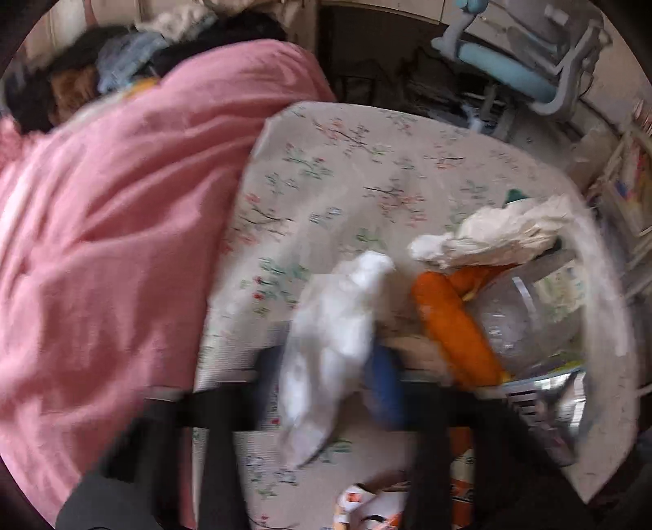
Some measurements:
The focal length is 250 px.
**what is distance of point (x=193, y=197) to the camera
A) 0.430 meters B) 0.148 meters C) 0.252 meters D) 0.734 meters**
B

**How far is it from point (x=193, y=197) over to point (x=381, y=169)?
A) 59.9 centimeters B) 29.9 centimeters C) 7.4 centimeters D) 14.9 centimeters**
D

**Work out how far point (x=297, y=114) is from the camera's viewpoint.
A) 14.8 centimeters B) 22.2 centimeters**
B

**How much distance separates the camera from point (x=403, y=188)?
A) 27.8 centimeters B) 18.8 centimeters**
B

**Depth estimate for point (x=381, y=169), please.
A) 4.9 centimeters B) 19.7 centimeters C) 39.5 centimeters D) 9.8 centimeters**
B

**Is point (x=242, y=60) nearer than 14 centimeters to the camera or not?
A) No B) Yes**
A

